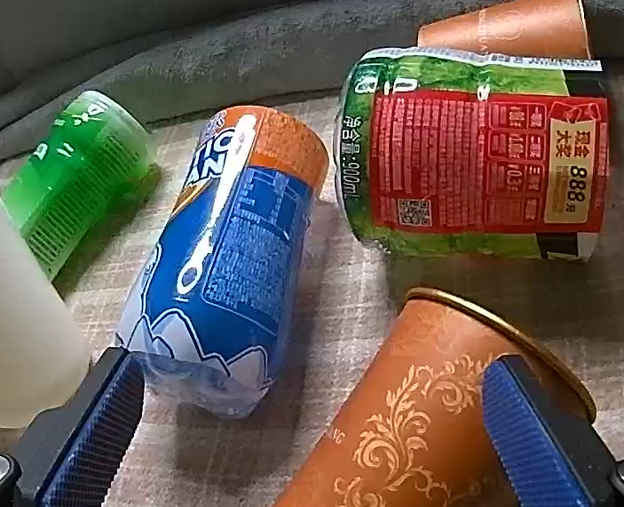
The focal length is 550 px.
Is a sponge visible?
No

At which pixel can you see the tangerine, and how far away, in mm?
Not in view

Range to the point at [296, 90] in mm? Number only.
332

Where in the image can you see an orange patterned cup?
[419, 454]

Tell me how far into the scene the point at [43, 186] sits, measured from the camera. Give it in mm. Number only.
276

